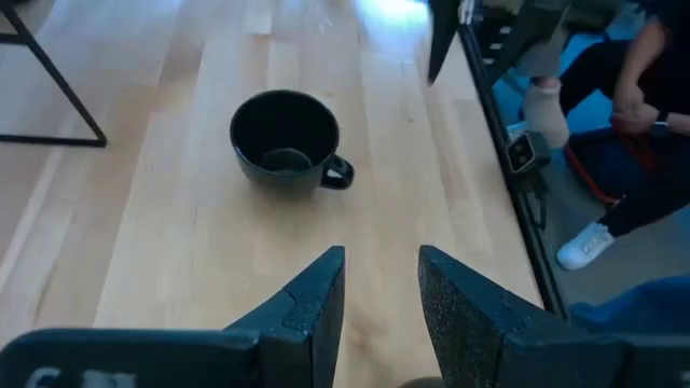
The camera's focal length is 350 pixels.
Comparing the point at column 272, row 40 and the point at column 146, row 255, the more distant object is the point at column 272, row 40.
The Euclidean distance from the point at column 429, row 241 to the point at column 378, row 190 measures 0.089 metres.
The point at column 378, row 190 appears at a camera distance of 0.442 metres.
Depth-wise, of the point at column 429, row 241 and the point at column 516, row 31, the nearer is the point at column 516, row 31.
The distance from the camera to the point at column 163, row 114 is 0.446 metres.
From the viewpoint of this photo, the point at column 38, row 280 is 0.331 metres away.
